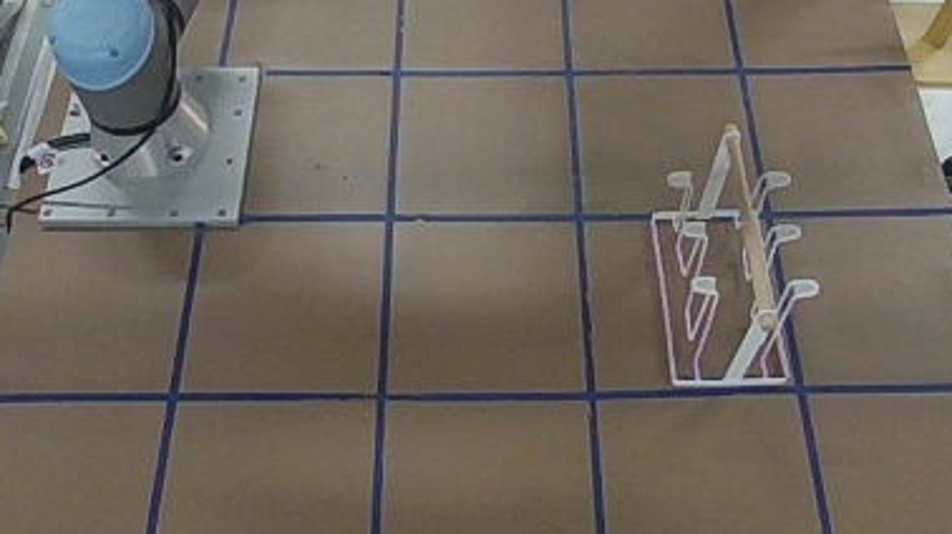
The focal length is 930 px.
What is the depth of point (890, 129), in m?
1.24
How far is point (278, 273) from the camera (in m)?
1.14
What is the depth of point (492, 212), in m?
1.18
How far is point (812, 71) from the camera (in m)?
1.29
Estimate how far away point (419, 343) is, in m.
1.09
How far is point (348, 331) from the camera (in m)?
1.10
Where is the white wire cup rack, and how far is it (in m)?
(726, 301), 1.111 m
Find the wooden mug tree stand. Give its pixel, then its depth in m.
(950, 41), 1.398 m
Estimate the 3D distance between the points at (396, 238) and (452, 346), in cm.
16.4
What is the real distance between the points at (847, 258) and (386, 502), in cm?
63.1
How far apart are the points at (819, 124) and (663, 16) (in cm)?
27.5
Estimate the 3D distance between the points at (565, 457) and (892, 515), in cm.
35.1
